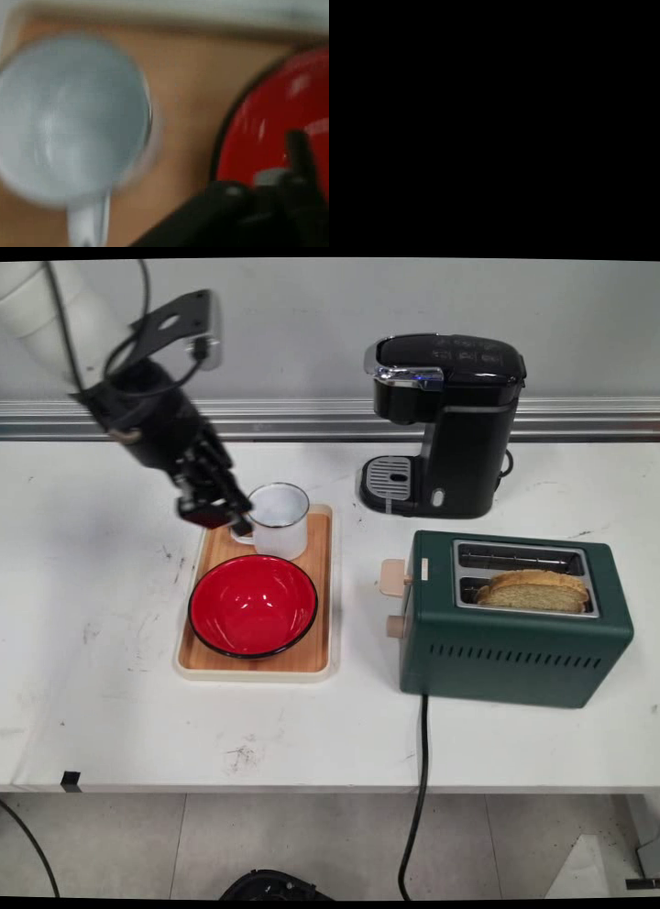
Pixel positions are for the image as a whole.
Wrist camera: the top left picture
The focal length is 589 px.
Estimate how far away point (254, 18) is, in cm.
39.9
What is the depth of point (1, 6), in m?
0.405
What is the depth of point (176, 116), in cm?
38.7
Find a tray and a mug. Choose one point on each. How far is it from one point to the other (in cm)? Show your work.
Tray: at (198, 70), depth ~ 39.2 cm
Mug: at (67, 115), depth ~ 34.2 cm
Difference across the image ~ 7.7 cm
Depth difference = 39.2 - 34.2 = 5.0 cm
Distance = sqrt(difference across the image**2 + depth difference**2) = sqrt(7.7**2 + 5.0**2) = 9.2 cm
